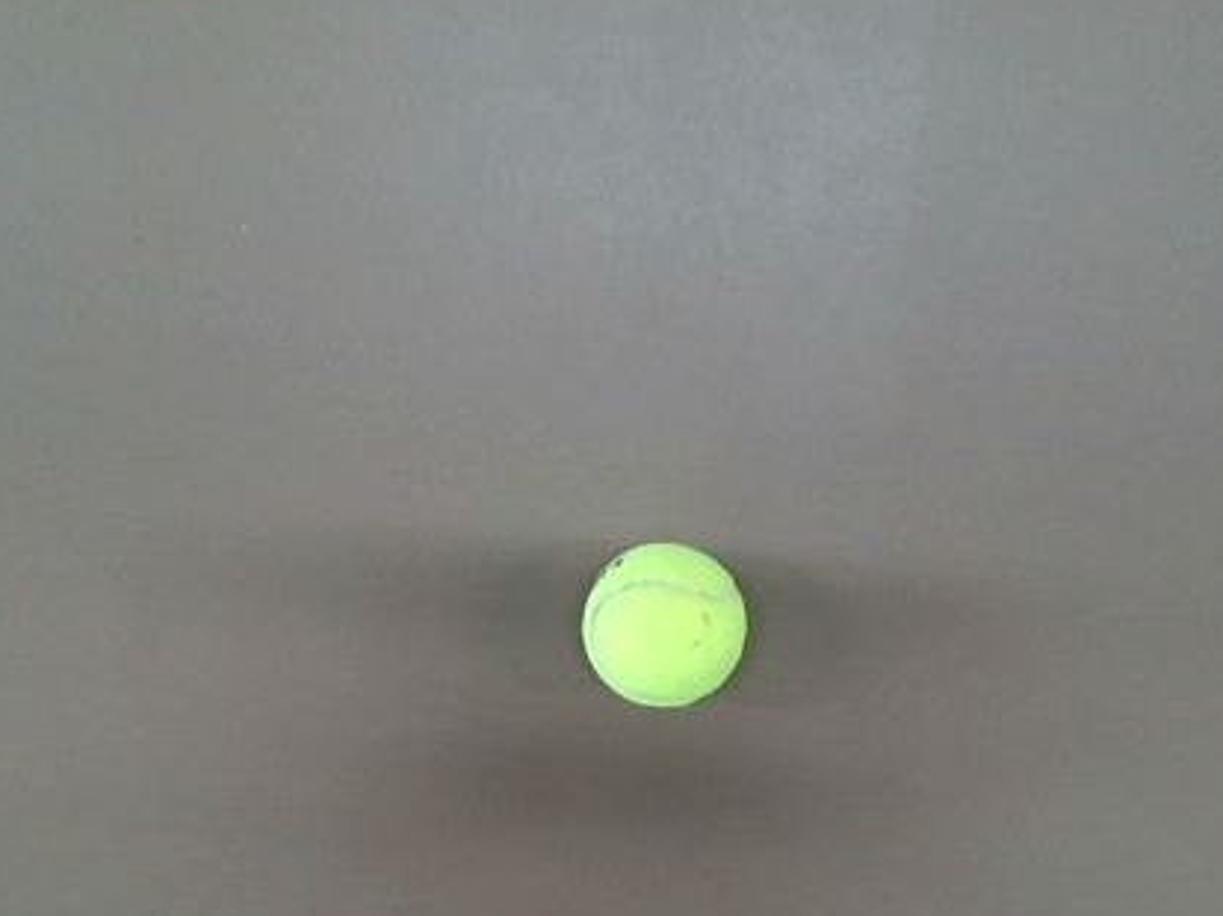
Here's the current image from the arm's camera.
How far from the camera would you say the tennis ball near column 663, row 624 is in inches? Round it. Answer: about 18 in
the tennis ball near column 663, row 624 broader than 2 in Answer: yes
